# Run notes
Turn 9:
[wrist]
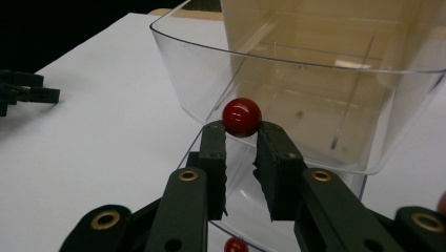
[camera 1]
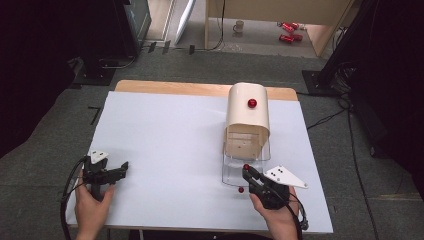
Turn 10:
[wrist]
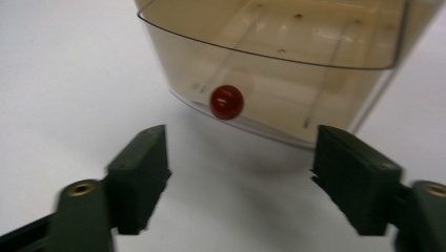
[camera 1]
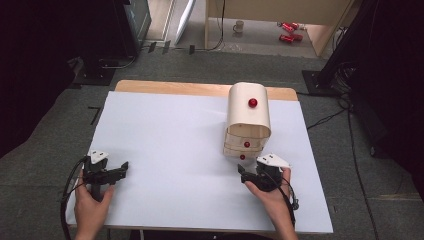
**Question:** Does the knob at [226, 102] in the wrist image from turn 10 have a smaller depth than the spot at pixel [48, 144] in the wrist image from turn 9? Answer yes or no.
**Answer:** yes

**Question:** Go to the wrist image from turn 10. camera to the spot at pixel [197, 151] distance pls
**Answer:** 164 millimetres

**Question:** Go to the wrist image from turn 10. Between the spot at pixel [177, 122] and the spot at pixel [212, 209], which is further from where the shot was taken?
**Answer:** the spot at pixel [177, 122]

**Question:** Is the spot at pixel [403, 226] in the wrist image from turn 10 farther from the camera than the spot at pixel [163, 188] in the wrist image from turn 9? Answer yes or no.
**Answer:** no

